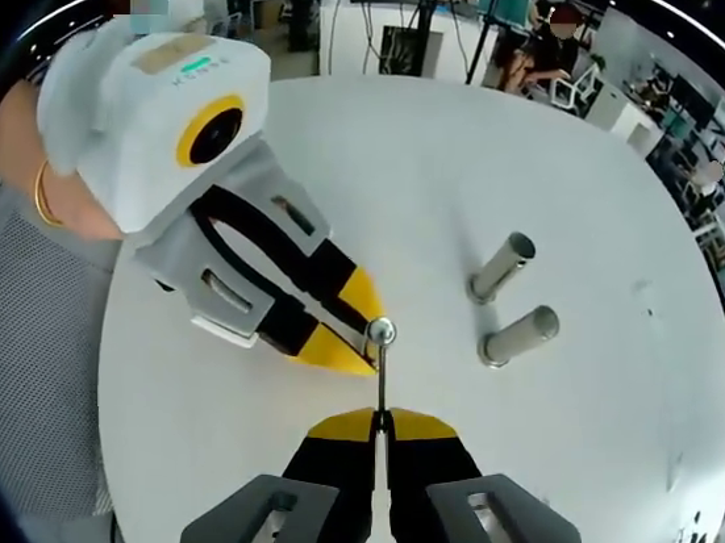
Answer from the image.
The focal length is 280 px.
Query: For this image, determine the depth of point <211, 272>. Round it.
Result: The depth is 11 centimeters.
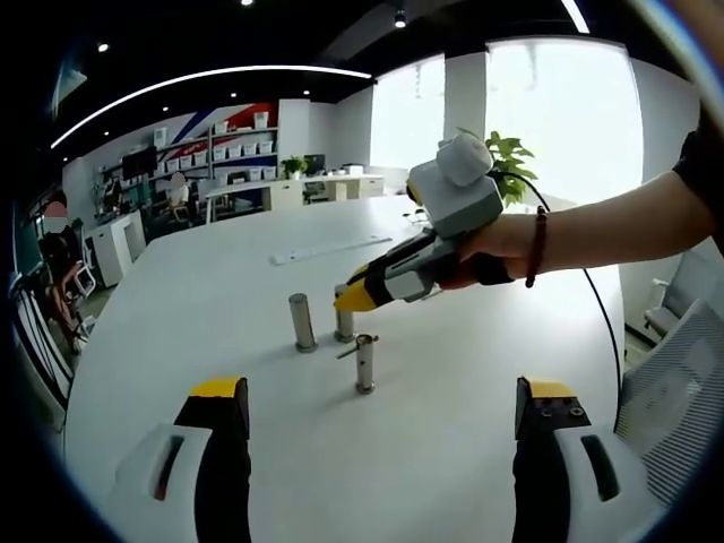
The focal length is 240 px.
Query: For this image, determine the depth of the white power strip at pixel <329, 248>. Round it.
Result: The depth is 54 centimeters.
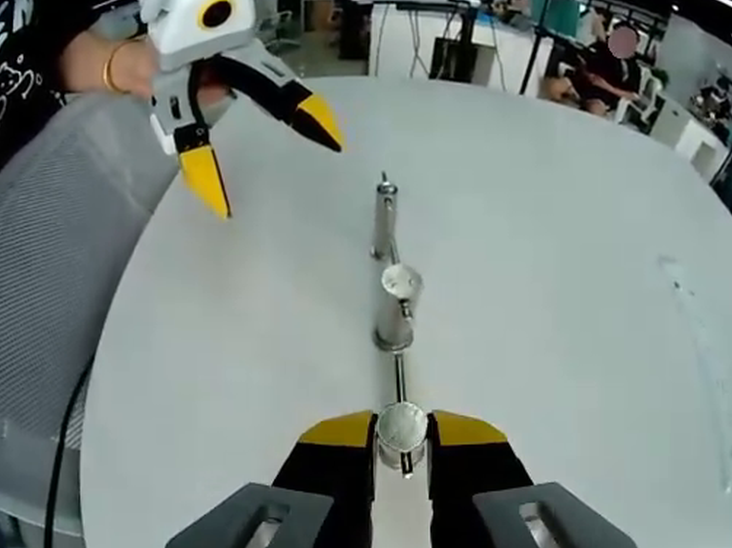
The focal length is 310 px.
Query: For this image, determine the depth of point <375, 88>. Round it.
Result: The depth is 46 centimeters.
